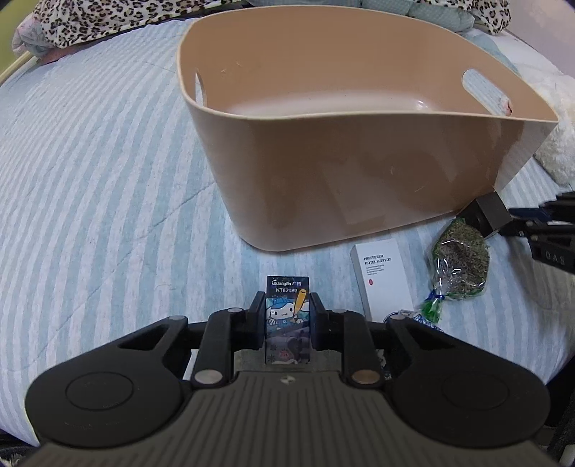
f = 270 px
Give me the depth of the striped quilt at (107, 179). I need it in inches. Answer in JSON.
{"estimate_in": 8.0}
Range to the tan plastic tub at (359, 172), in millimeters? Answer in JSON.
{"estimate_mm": 112}
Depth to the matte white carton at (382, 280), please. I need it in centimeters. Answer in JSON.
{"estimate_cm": 15.8}
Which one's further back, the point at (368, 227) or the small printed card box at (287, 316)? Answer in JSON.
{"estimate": "point at (368, 227)"}
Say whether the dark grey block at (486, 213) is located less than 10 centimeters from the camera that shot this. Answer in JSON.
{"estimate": false}
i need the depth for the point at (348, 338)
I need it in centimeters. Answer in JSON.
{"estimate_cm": 8.0}
